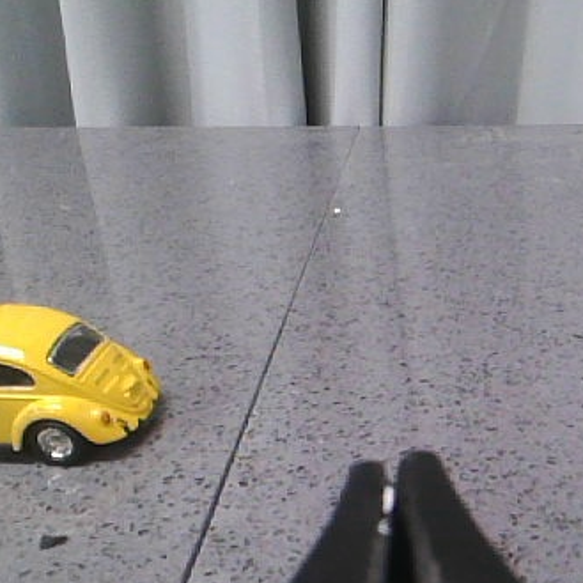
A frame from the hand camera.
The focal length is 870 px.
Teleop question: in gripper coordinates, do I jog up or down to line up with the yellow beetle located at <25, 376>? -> down
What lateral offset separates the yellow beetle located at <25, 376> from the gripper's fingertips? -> 5 in to the left
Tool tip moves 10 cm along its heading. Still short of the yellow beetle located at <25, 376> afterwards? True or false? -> true
